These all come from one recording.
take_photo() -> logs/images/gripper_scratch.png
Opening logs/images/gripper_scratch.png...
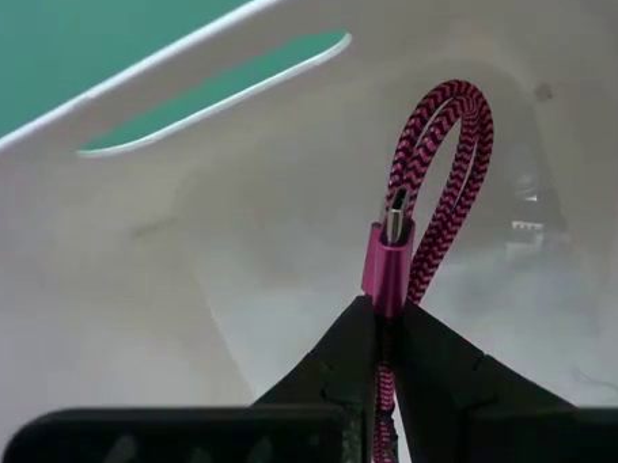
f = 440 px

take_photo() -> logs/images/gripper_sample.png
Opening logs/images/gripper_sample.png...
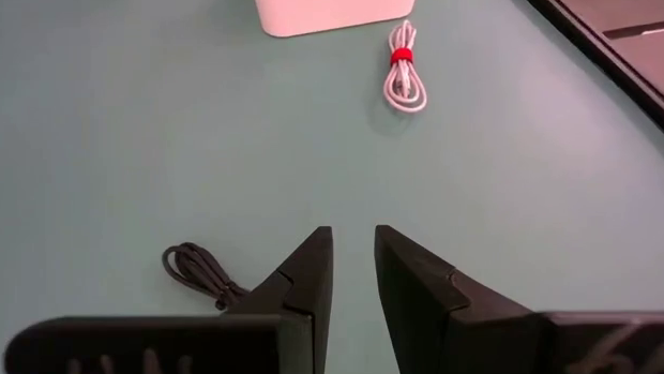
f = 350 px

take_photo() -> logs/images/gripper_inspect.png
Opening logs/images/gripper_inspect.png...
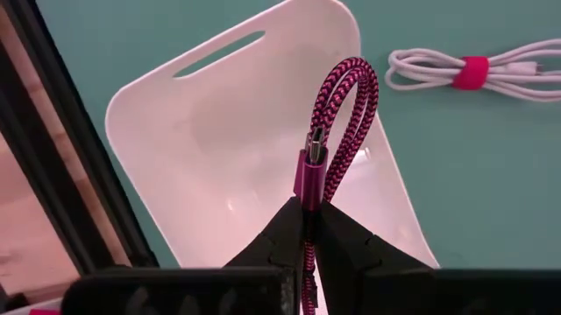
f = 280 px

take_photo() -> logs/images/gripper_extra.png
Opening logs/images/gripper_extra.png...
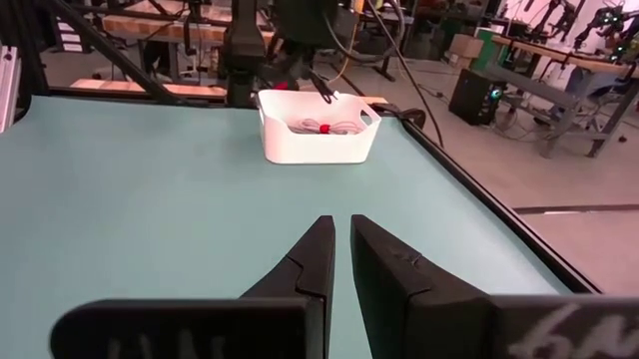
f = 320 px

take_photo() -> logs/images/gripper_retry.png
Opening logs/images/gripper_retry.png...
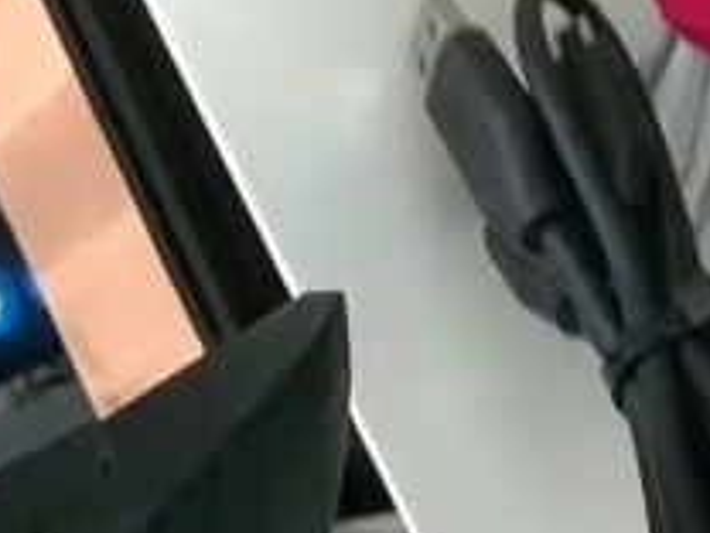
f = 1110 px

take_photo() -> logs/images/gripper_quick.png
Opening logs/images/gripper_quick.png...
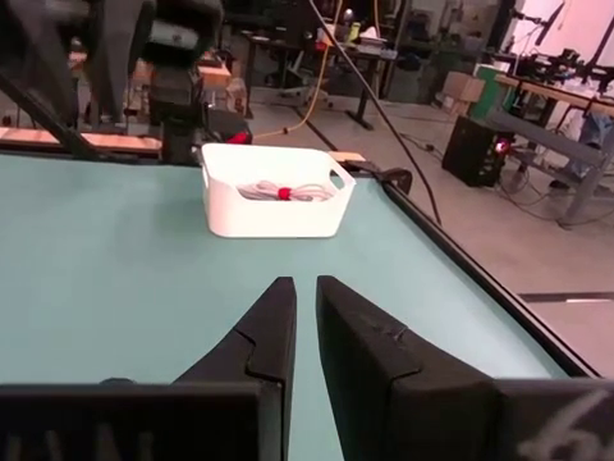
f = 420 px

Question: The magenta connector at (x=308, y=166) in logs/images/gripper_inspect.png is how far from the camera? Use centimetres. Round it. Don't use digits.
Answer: nine centimetres

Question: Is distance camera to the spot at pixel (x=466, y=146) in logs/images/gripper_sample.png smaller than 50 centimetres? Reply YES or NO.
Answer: YES

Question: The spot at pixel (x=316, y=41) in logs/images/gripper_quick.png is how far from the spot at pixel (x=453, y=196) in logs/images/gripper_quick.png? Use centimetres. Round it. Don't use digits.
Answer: one hundred ninety-nine centimetres

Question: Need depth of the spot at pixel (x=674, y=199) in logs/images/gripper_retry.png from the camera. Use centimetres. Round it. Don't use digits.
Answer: thirteen centimetres

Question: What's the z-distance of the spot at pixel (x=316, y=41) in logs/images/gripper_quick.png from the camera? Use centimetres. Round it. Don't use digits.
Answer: four hundred centimetres

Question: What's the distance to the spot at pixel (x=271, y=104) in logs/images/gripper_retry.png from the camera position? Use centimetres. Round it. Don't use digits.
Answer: sixteen centimetres

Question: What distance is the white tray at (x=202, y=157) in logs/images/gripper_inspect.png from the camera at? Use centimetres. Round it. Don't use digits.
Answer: twenty-three centimetres

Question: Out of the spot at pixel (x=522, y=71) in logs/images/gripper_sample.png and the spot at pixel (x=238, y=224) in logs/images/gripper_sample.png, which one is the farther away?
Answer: the spot at pixel (x=522, y=71) in logs/images/gripper_sample.png

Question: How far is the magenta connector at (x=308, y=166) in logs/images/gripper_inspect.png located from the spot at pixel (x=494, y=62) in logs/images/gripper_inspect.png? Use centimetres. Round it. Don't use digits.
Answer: seventeen centimetres

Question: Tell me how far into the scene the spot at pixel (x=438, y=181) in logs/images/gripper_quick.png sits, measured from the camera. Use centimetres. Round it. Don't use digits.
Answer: three hundred sixty-one centimetres

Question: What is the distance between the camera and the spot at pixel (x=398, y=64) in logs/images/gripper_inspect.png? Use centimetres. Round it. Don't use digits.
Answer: eighteen centimetres

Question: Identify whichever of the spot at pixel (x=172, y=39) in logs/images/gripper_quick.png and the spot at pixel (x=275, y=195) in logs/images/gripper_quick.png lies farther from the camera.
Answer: the spot at pixel (x=275, y=195) in logs/images/gripper_quick.png

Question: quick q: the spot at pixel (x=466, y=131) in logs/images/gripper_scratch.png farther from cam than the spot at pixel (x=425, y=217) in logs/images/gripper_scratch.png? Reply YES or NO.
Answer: NO

